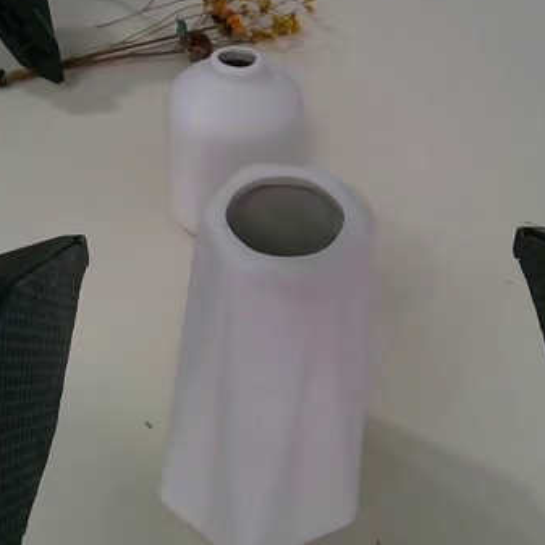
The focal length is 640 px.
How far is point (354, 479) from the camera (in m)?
0.21
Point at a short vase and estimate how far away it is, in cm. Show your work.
Location: (235, 131)
Opposite edges: (169, 164), (295, 82)
Apparent size = √((295 - 169)² + (164 - 82)²) = 150 px
Real size ≈ 7.7 cm
Distance = focal length · real size / apparent size = 640 · 7.7 / 150 = 32.9 cm
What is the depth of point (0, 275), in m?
0.08
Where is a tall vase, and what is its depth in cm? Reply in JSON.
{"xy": [269, 374], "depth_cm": 17.5}
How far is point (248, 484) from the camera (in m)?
0.20
